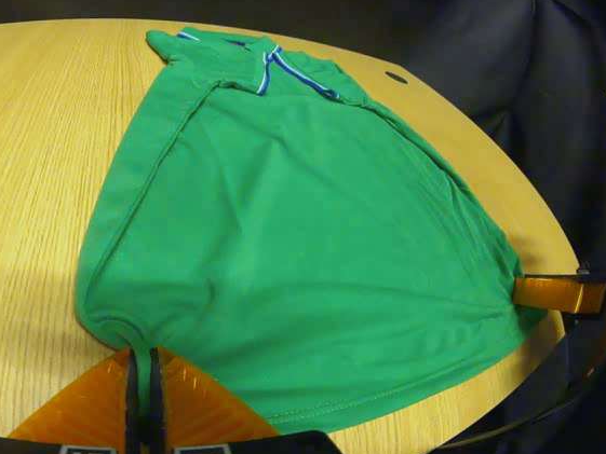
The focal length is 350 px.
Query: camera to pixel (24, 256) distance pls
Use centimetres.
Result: 13.4
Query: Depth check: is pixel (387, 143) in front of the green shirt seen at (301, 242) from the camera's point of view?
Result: no
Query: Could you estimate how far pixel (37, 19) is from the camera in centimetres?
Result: 39.3
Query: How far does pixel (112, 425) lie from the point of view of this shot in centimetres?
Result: 7.6
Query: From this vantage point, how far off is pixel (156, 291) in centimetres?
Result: 15.6
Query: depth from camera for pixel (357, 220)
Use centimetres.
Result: 25.3
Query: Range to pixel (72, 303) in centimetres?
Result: 13.3
